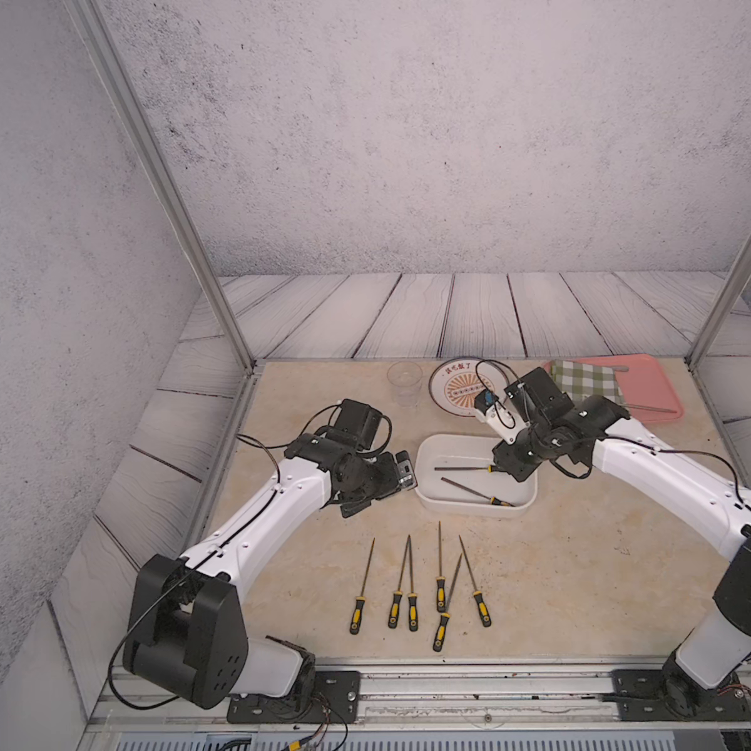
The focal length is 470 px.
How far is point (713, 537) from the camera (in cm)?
48.1
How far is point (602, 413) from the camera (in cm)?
58.8
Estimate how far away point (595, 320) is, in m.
1.191
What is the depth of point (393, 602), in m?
0.839
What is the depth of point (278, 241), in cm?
101.7
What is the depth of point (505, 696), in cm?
76.0
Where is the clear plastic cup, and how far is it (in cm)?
(404, 378), 114.9 cm
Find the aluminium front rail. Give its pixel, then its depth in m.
(517, 698), 0.759 m
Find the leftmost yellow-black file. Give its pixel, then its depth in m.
(357, 619), 0.822 m
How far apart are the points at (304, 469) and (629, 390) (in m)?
0.868
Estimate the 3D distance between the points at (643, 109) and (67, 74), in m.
0.911
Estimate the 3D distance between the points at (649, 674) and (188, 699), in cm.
67.9
